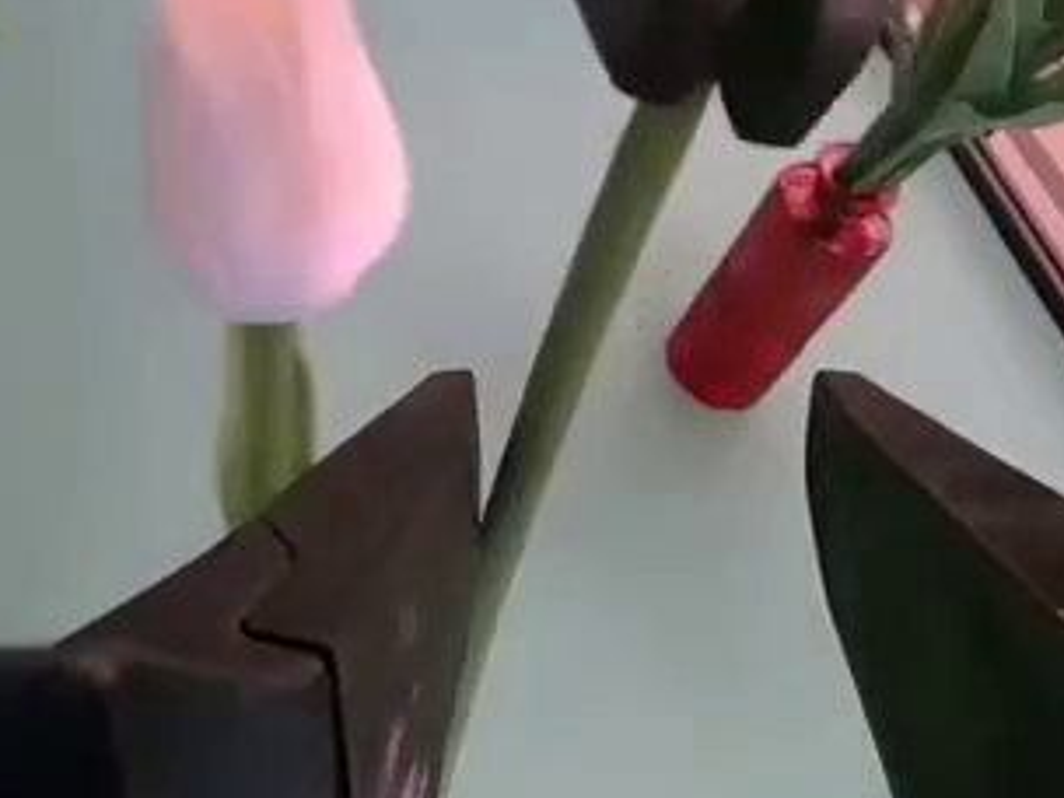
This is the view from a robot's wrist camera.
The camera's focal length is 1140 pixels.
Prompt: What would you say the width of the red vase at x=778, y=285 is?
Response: 0.052 metres.

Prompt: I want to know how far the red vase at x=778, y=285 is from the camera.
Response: 0.464 metres.

